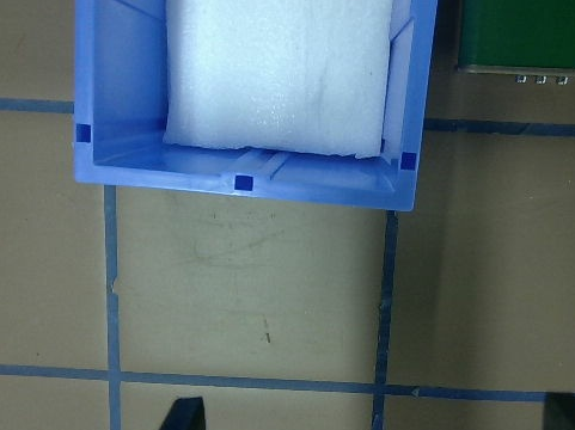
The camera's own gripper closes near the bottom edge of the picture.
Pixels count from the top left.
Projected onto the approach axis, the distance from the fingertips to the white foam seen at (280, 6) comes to 265 millimetres.
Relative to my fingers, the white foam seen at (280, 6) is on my left.
